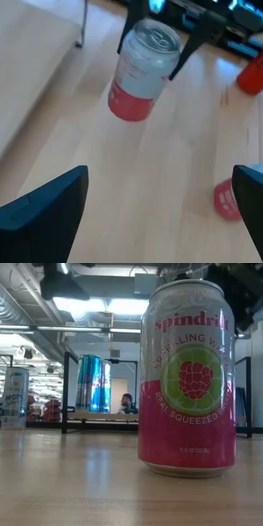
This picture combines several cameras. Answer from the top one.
how long is the thing, the held can at (137, 69)
Options: 0.135 meters | 0.037 meters | 0.087 meters | 0.057 meters
0.135 meters
Looking at the held can at (137, 69), how wide is it?
Options: 0.023 meters | 0.039 meters | 0.064 meters | 0.106 meters
0.064 meters
Please tell me the depth of the held can at (137, 69) as seen from the camera.
Options: 0.268 meters | 0.142 meters | 0.075 meters | 0.508 meters
0.268 meters
